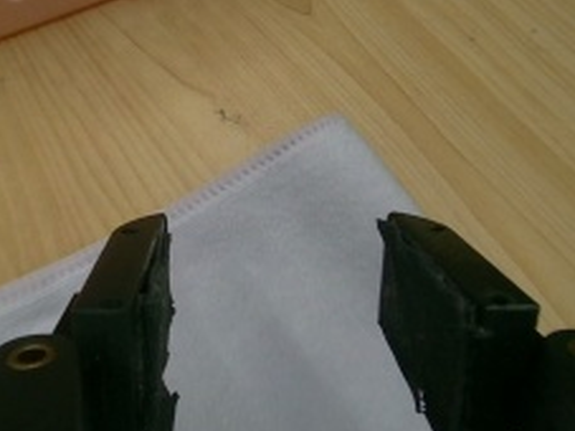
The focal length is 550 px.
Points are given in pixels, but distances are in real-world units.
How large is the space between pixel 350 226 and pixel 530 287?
2.52 inches

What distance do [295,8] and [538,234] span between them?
0.449ft

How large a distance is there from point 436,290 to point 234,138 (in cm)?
14.0

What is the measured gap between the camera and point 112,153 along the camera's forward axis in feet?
0.65

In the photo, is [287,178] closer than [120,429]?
No

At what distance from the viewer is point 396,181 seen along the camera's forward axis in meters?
0.21

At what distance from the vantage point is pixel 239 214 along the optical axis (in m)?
0.19

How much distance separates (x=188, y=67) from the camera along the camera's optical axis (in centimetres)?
22.2

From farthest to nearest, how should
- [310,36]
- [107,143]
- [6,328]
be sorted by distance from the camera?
[310,36] > [107,143] > [6,328]

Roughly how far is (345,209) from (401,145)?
0.124ft

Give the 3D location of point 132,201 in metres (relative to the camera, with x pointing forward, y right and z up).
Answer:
(0.191, -0.055, 0.005)

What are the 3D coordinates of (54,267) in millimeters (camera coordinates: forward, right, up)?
(175, -77, -17)

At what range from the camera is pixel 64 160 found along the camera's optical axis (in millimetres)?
194

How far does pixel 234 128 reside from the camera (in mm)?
212

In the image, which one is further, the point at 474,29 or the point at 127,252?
the point at 474,29

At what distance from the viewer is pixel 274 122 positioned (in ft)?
0.71

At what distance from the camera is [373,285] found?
0.19 meters

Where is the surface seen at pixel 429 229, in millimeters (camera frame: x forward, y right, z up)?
(96, 24, -2)

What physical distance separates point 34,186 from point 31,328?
0.171ft

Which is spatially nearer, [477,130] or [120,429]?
[120,429]

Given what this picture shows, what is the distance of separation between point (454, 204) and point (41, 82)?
16.5 cm

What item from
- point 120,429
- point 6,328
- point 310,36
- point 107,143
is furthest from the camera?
point 310,36

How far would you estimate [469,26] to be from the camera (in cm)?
25.5
